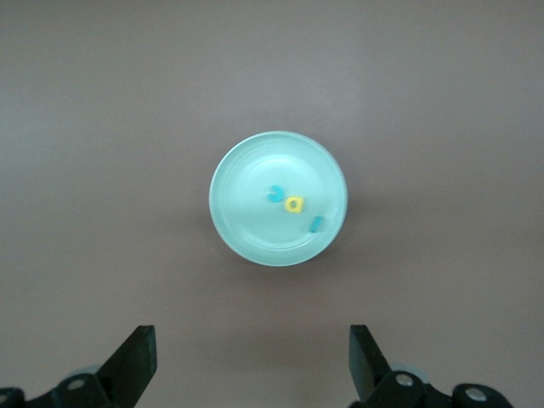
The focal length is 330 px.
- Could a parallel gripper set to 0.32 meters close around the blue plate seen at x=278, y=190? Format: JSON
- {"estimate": true}
